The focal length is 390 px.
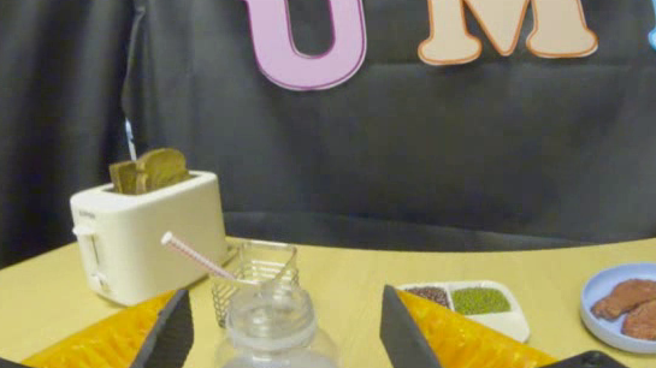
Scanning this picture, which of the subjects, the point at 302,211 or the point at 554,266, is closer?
the point at 554,266

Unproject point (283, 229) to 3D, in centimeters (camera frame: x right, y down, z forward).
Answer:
(-10.0, 11.9, 88.9)

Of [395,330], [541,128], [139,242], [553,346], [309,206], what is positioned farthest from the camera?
[309,206]

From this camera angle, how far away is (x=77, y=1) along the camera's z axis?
811 mm

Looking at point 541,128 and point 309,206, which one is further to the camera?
point 309,206

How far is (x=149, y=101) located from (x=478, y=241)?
91.2 centimetres

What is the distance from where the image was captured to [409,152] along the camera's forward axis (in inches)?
28.09

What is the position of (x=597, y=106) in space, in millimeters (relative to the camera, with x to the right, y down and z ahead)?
(466, -135, 551)

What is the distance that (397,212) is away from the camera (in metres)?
0.76

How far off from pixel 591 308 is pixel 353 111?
0.56 meters

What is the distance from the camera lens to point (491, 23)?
58.0cm

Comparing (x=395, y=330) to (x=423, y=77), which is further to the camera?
(x=423, y=77)

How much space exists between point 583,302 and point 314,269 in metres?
0.31

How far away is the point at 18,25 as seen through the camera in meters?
0.68

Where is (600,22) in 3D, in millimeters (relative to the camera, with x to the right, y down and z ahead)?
(480, -298, 507)

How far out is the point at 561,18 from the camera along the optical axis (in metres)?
0.53

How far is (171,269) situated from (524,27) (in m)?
0.69

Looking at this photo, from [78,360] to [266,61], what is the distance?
79.7cm

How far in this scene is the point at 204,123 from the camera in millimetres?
926

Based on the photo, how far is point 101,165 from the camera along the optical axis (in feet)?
3.18

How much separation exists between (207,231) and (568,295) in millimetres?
480

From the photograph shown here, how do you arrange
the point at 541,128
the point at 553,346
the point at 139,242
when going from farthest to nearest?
the point at 541,128
the point at 139,242
the point at 553,346

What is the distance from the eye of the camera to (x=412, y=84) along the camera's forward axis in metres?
0.67
